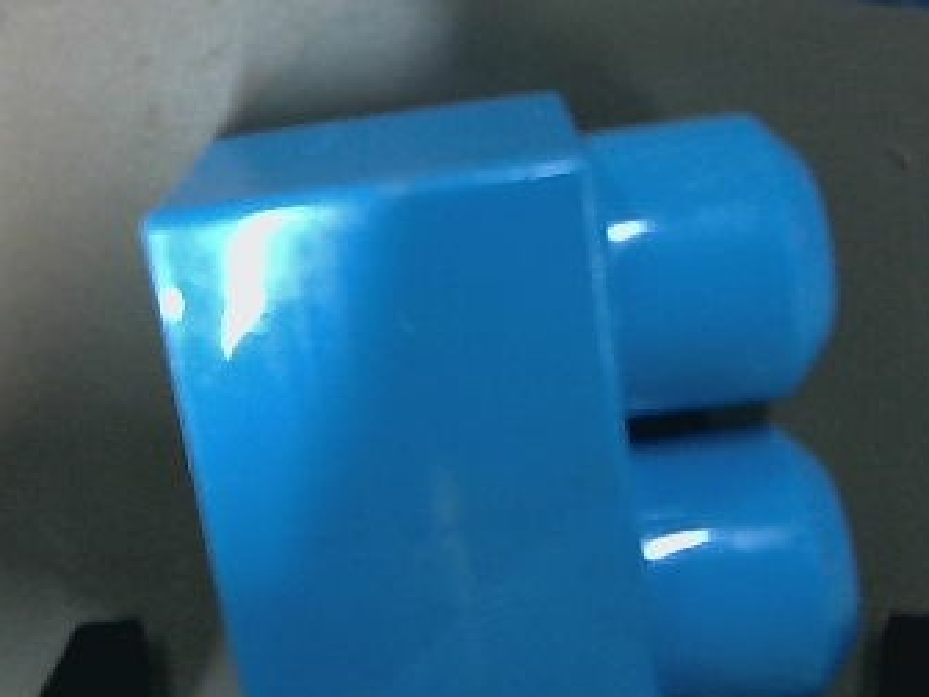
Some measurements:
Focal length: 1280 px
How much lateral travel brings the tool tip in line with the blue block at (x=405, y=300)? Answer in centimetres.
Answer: 1.3 left
